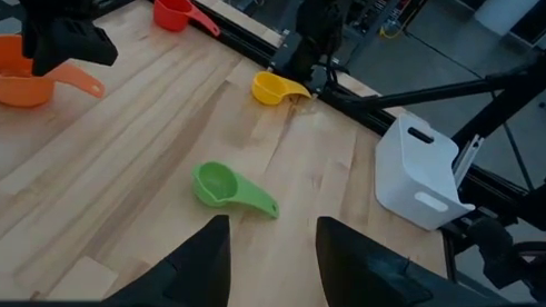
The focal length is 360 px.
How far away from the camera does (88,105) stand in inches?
19.05

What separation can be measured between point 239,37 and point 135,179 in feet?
1.531

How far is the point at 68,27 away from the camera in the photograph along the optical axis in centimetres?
32.2

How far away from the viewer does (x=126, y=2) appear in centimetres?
69.3

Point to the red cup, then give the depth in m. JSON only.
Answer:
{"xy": [175, 10], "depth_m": 0.719}

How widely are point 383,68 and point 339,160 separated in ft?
9.783

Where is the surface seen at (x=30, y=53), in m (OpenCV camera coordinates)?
(-0.277, -0.114, 0.395)

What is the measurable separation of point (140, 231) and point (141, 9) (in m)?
0.501

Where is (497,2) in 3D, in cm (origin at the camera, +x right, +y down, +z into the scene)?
(294.4, -197.6, 505.5)

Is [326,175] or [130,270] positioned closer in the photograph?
[130,270]

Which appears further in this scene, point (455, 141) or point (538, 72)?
point (455, 141)

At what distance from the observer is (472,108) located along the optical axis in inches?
138.68

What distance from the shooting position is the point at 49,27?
1.045ft

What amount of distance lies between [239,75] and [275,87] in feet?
0.253

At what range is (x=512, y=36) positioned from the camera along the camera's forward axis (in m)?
5.303

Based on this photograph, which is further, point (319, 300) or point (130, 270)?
point (319, 300)

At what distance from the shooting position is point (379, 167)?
0.676 m

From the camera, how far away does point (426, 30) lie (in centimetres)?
455.2
